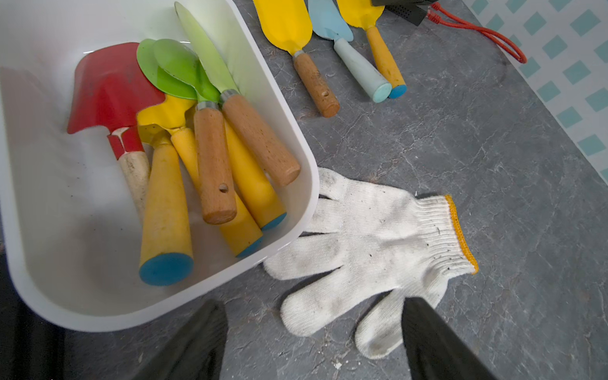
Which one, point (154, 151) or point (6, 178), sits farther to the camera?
point (154, 151)

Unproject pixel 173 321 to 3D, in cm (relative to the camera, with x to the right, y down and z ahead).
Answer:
(-8.8, 8.2, 18.7)

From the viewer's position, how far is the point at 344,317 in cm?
21.8

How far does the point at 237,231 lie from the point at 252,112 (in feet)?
0.283

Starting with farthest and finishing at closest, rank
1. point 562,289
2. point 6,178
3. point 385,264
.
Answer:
1. point 562,289
2. point 385,264
3. point 6,178

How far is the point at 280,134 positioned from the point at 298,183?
0.040 m

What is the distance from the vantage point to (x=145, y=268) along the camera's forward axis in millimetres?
134

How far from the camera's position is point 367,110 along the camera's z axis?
0.314m

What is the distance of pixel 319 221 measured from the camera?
233mm

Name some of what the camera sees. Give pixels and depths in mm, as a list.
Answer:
- wooden handle (315,83): 275 mm
- white work glove (373,235): 247 mm
- worktop (459,134): 349 mm

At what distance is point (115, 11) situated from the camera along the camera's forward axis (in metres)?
0.217

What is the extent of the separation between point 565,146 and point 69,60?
67.0cm

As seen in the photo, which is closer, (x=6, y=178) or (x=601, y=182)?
(x=6, y=178)

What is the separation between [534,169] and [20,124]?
545 millimetres

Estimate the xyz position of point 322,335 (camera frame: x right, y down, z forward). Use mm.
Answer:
(15, 103, 210)

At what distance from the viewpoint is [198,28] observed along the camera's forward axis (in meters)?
0.222

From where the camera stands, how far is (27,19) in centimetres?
17.9

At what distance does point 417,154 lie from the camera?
31.2cm
